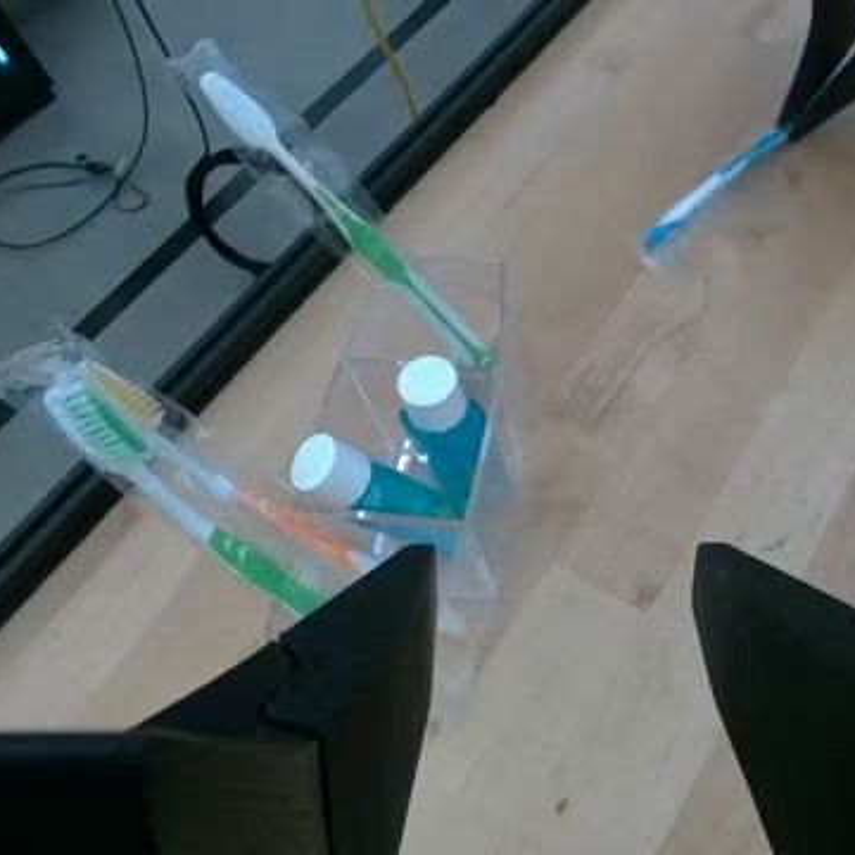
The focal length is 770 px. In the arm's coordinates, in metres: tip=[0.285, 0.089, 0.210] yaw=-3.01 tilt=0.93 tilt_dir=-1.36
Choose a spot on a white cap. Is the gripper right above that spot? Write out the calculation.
White cap: pixel (433, 400)
Spot straight below the gripper: (582, 795)
Error right in the picture ≈ -0.045 m
Error up in the picture ≈ 0.119 m
Picture right, in the arm's axes = (cos(yaw), sin(yaw)) = (cos(-3.01), sin(-3.01)) = (-0.991, -0.131)
Picture up, in the arm's axes = (-sin(yaw), cos(yaw)) = (0.131, -0.991)
Move = error right × picture right + error up × picture up = -0.045 × (-0.991, -0.131) + 0.119 × (0.131, -0.991) = (0.060, -0.112) m
Target = tip + move = (0.285, 0.089) + (0.060, -0.112) = (0.345, -0.023) m
Length of the move = √(0.060² + (-0.112)²) = 0.127 m
Lined up (within 0.02 m)? 0.127 ≥ 0.02, so no
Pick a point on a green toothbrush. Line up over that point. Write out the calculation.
Green toothbrush: pixel (100, 431)
Spot straight below the gripper: (582, 795)
Error right in the picture ≈ -0.114 m
Error up in the picture ≈ 0.062 m
Picture right, in the arm's axes = (cos(yaw), sin(yaw)) = (cos(-3.01), sin(-3.01)) = (-0.991, -0.131)
Picture up, in the arm's axes = (-sin(yaw), cos(yaw)) = (0.131, -0.991)
Move = error right × picture right + error up × picture up = -0.114 × (-0.991, -0.131) + 0.062 × (0.131, -0.991) = (0.121, -0.047) m
Target = tip + move = (0.285, 0.089) + (0.121, -0.047) = (0.406, 0.042) m
Length of the move = √(0.121² + (-0.047)²) = 0.130 m
Lined up before the move (within 0.02 m)? 0.130 ≥ 0.02, so no
